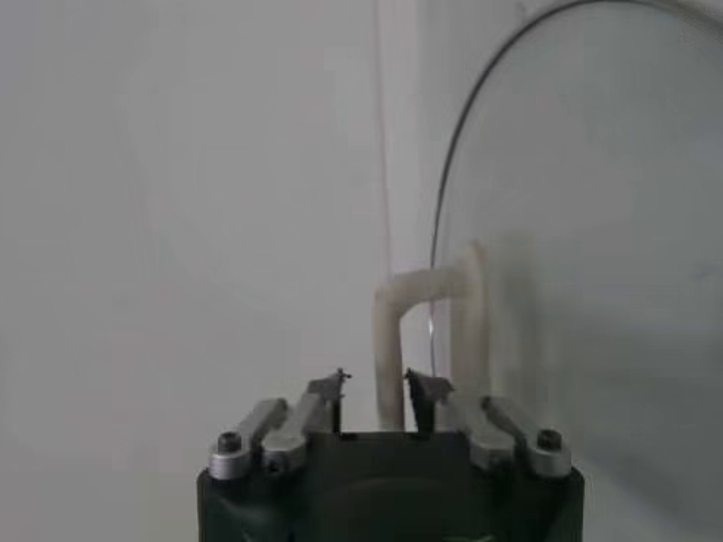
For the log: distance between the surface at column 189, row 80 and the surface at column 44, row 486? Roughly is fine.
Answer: 41 centimetres
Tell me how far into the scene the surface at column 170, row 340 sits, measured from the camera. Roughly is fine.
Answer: 47 centimetres
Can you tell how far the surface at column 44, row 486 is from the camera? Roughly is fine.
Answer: 45 centimetres
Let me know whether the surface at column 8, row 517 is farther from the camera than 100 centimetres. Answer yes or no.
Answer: No
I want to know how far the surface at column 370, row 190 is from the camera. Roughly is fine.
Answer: 50 centimetres
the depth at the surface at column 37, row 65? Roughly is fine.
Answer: 45 centimetres
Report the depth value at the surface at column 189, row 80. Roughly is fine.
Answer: 47 centimetres
